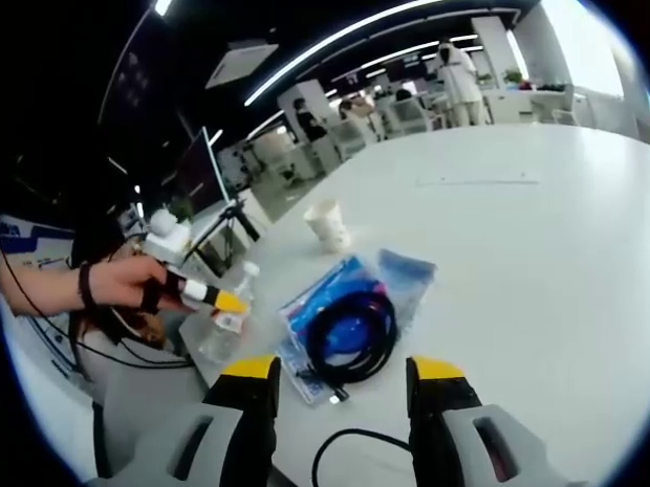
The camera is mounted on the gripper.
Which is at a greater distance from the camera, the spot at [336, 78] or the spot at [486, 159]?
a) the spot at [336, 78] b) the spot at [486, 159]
a) the spot at [336, 78]
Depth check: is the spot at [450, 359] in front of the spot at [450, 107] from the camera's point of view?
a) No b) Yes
b) Yes
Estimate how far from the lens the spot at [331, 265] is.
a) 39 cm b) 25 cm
a) 39 cm
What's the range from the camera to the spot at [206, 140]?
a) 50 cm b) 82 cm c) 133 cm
a) 50 cm
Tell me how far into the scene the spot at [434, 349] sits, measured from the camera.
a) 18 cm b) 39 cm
a) 18 cm
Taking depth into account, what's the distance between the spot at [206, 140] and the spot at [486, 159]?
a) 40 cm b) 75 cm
b) 75 cm
